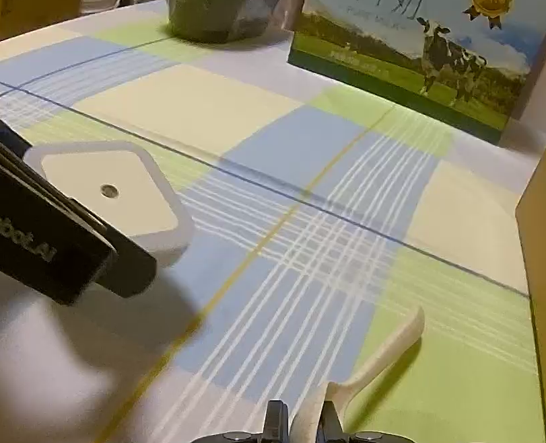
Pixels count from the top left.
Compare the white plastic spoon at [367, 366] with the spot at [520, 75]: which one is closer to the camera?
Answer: The white plastic spoon at [367, 366]
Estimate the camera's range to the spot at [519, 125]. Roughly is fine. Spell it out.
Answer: Sixty-five centimetres
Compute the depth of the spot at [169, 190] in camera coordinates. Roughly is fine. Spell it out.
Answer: Twenty-two centimetres
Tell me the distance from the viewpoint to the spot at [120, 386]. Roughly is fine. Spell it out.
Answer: Nineteen centimetres
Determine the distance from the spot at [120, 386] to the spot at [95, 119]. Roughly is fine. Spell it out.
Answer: Twenty-six centimetres
